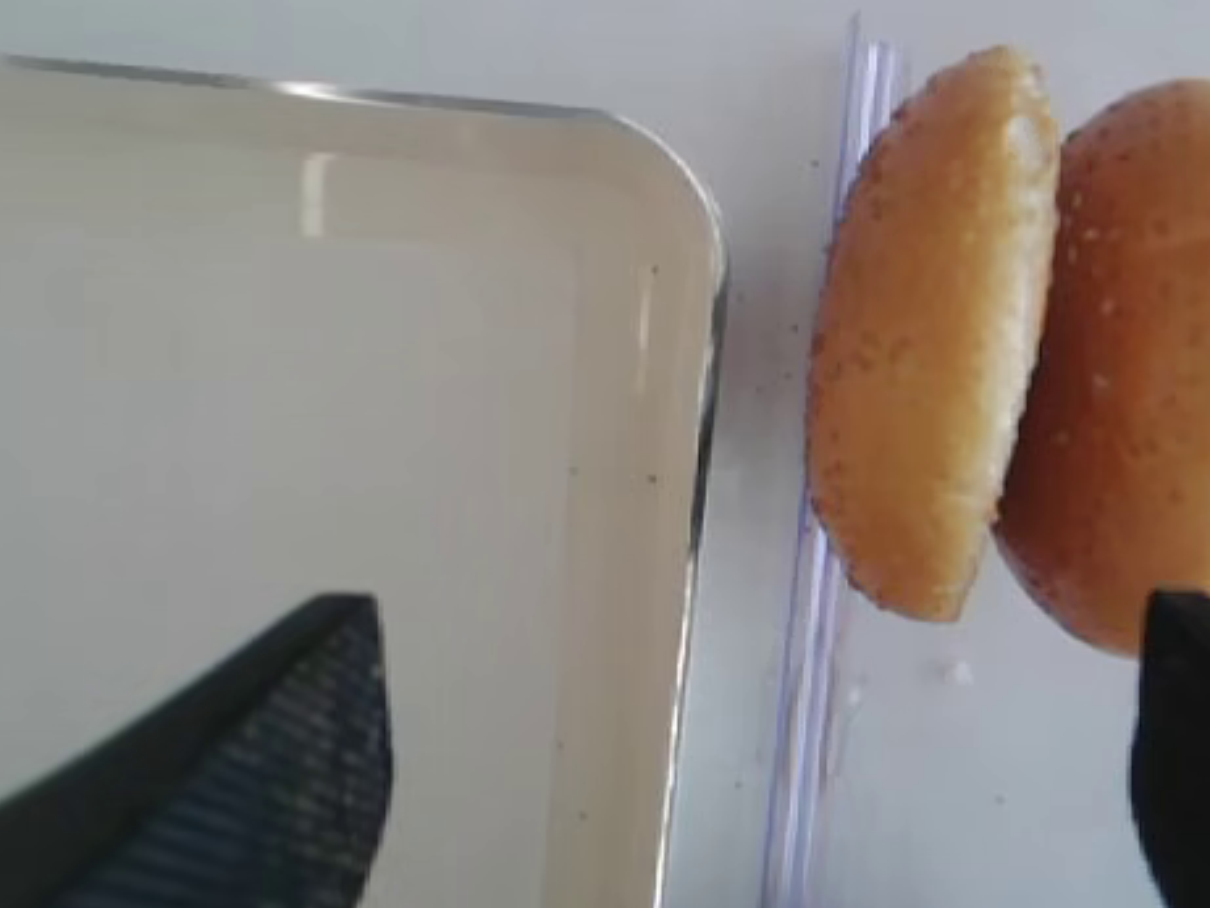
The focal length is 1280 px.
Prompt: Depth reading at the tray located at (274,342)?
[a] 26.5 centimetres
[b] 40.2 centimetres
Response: [a]

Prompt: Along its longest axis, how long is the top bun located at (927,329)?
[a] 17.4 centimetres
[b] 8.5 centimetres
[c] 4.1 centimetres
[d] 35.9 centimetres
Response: [b]

